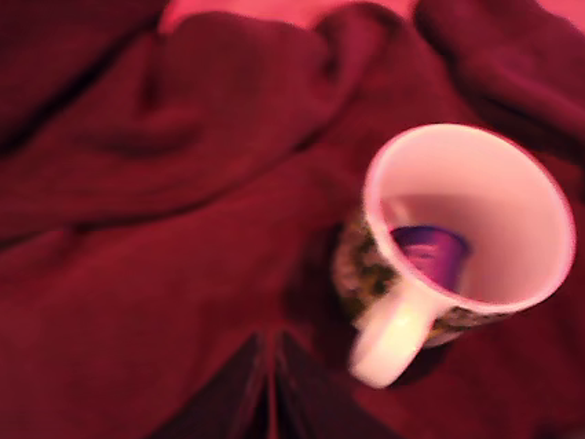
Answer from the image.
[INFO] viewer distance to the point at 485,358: 30.9 centimeters
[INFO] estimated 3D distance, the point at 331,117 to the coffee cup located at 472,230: 9.3 centimeters
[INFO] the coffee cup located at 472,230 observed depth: 30.1 centimeters
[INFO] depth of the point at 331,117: 33.1 centimeters
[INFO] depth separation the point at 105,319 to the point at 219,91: 4.6 centimeters
